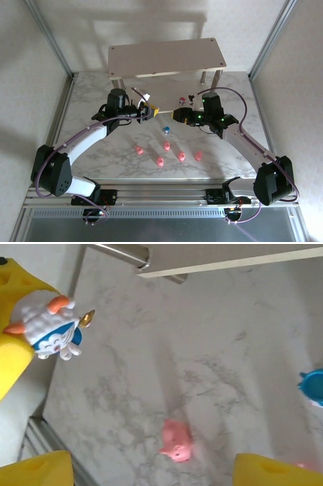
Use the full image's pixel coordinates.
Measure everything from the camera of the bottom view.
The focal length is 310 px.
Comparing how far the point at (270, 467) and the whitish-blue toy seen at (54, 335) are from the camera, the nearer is the point at (270, 467).
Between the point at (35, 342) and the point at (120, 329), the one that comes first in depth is the point at (35, 342).
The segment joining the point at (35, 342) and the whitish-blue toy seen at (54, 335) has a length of 8 mm.
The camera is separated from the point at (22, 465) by 79 mm.
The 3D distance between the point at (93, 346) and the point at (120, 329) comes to 91 mm.
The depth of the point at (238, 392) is 318 mm.
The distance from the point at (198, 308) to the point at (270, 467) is 310 mm.
